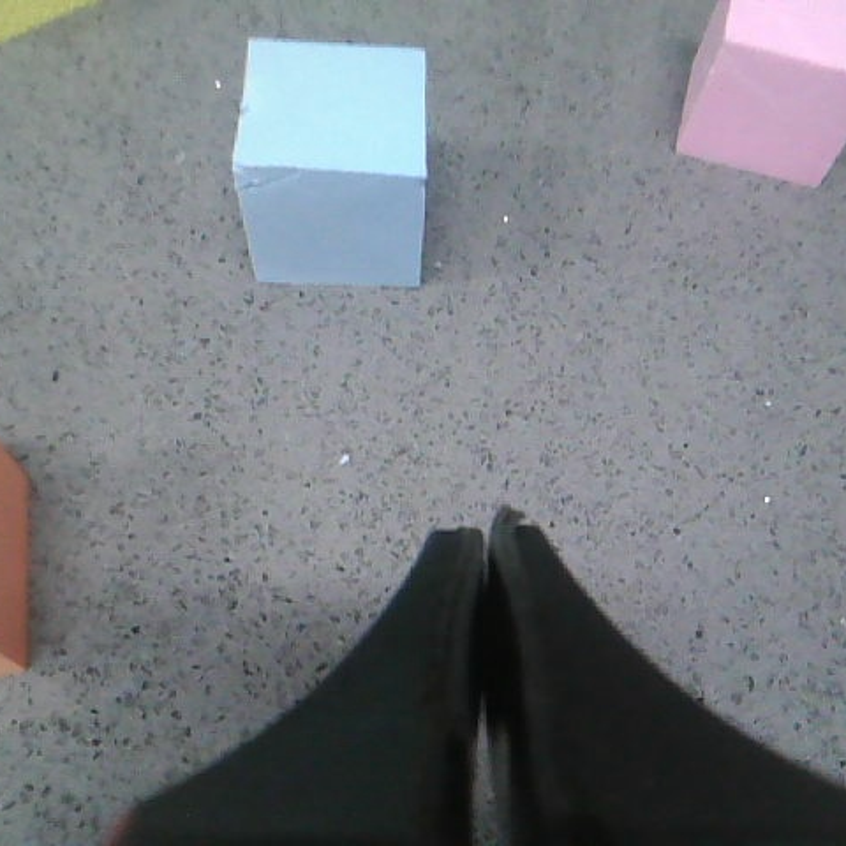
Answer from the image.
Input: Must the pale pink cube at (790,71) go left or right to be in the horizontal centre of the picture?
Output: left
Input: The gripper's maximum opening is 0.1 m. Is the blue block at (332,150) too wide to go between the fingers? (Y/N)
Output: N
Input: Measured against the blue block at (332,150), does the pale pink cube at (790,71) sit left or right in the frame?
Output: right
